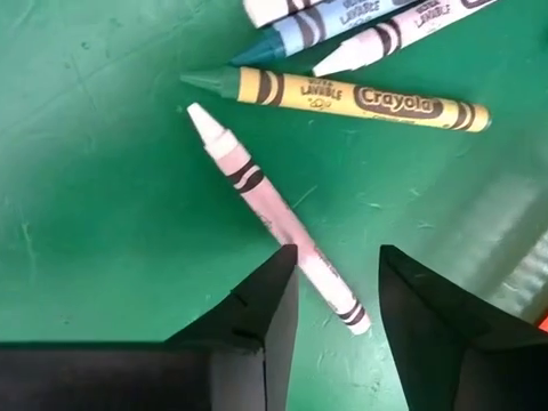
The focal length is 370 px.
### To wedge a folded napkin into the gap between the white crayon at 225,148 and the blue crayon at 321,22, which side of the white crayon at 225,148 should it go against, from the camera's view: left or right?
right

### If someone pokes the left side of the white crayon at 225,148 from the camera's perspective, does it slide closer or farther with respect to the blue crayon at 321,22?
closer

### With y growing downward, would a filter keeping objects whose y is greater than the y of the blue crayon at 321,22 keep the white crayon at 225,148?
yes

